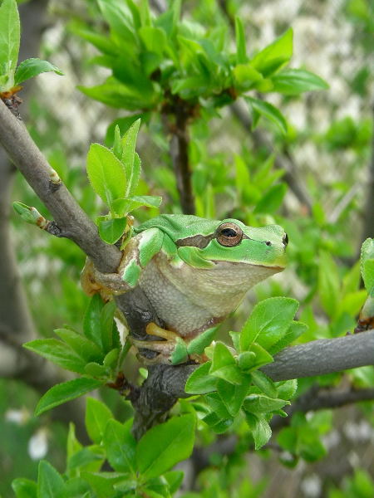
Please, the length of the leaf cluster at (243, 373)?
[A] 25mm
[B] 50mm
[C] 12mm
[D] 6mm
[A] 25mm

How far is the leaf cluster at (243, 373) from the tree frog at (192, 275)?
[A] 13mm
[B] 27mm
[B] 27mm

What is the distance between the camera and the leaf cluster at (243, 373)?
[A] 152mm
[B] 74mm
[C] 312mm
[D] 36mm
[A] 152mm

